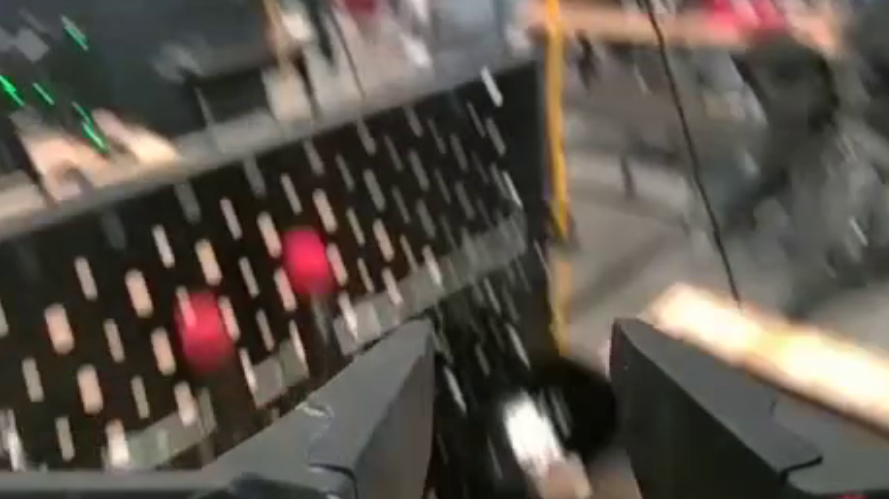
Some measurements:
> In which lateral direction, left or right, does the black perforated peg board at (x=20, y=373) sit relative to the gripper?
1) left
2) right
1
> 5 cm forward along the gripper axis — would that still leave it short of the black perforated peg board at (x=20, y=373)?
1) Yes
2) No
1
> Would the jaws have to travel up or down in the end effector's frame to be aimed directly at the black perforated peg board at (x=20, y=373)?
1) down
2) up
1
